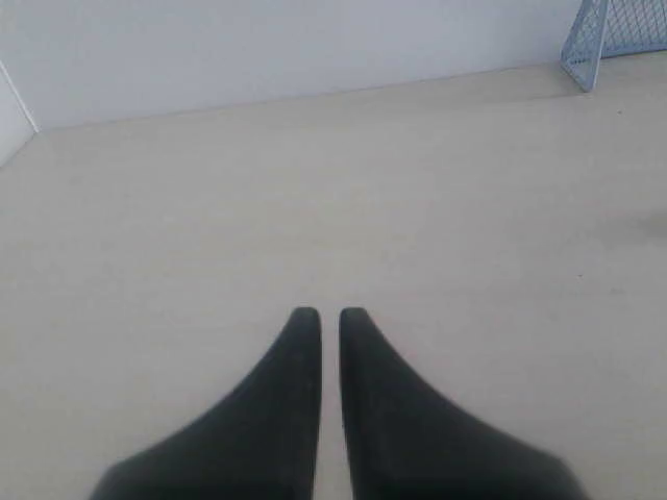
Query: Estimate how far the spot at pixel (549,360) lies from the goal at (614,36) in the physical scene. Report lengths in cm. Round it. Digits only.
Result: 47
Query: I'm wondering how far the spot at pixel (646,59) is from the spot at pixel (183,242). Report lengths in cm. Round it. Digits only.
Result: 56
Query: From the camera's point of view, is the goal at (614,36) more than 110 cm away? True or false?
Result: False
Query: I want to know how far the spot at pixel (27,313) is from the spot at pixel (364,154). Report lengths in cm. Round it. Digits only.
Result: 33
